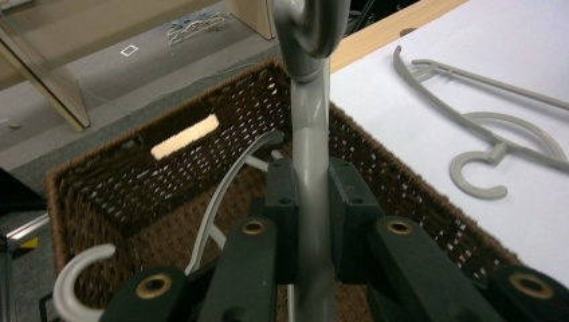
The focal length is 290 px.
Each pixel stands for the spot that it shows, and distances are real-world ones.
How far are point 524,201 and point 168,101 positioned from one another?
5.029 feet

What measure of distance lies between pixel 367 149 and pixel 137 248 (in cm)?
27.6

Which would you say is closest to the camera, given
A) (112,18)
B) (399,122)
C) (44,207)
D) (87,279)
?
(87,279)

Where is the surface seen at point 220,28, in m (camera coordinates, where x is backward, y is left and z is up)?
(-1.905, 0.419, 0.871)

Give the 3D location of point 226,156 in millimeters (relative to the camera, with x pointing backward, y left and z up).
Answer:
(-372, 75, 6)

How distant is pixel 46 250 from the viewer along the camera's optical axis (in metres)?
1.055

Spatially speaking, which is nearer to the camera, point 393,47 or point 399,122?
point 399,122

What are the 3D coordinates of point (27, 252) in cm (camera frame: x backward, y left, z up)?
(-105.6, 94.0, -33.5)

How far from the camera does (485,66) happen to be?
0.454m

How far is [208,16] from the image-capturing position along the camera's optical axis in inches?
78.18

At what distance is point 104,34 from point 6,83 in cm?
42.3

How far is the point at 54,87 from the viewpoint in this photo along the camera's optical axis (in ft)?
4.282

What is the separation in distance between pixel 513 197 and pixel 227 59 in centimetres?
161.3

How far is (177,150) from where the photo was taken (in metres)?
0.327

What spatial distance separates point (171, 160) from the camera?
1.081ft

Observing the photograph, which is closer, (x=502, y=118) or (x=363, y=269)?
(x=363, y=269)

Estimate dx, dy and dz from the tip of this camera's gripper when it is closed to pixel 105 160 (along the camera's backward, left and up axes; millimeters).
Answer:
(-171, 186, 8)

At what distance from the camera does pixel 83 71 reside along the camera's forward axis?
1788mm

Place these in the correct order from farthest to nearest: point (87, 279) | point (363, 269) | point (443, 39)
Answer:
point (443, 39) > point (87, 279) > point (363, 269)

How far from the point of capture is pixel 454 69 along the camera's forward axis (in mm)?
446

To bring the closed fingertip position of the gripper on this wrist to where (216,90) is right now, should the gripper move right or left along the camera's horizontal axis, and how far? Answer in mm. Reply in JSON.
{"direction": "left", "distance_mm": 82}

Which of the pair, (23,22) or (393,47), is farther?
(23,22)

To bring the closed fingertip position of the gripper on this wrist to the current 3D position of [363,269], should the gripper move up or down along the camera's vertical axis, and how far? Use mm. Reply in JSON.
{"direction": "down", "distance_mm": 23}

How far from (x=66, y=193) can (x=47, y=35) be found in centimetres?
128.1

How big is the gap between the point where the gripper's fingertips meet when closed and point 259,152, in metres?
0.278

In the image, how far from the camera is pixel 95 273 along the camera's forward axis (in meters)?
0.241

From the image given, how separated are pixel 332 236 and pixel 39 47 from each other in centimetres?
155.0
